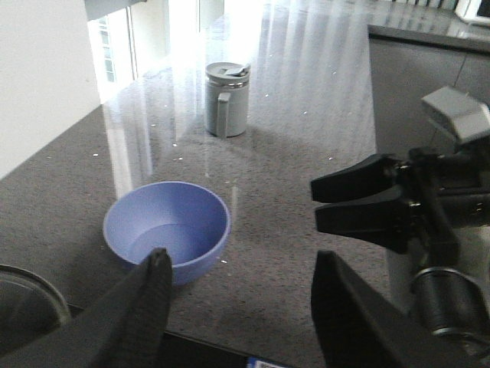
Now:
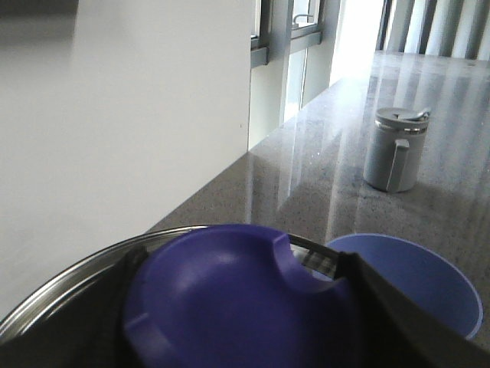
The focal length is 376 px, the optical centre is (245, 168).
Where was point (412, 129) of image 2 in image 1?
[235, 84]
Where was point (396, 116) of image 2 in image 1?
[224, 71]
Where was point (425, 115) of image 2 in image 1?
[245, 70]
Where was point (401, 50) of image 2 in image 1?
out of view
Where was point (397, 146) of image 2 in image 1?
[219, 99]
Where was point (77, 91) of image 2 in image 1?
out of view
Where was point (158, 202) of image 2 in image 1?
out of view
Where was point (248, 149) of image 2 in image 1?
[101, 103]
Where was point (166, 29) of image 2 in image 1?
out of view
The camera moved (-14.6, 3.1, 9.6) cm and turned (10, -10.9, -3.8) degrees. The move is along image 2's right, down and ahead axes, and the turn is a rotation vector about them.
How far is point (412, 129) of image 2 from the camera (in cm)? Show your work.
Match in image 1: (235, 84)
Lens distortion: small
With the camera's turn undone = (235, 84) rotated by (-10, 10.9, 3.8) degrees = (310, 152)
Disparity in x = 310 - 412 = -102 px
Pixels from centre = 310 - 245 = 65 px
Depth = (focal length · move right - pixels from centre · move ahead) / disparity = (376 · (-14.6) - 65 · 9.6) / (-102) = (-5489.6 - 624) / (-102) = -6113.6 / (-102) = 59.9 cm
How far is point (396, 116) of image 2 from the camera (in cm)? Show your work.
Match in image 1: (224, 71)
Lens distortion: small
With the camera's turn undone = (224, 71) rotated by (-10, 10.9, 3.8) degrees = (300, 139)
Disparity in x = 300 - 396 = -96 px
Pixels from centre = 300 - 245 = 55 px
Depth = (focal length · move right - pixels from centre · move ahead) / disparity = (376 · (-14.6) - 55 · 9.6) / (-96) = (-5489.6 - 528) / (-96) = -6017.6 / (-96) = 62.7 cm
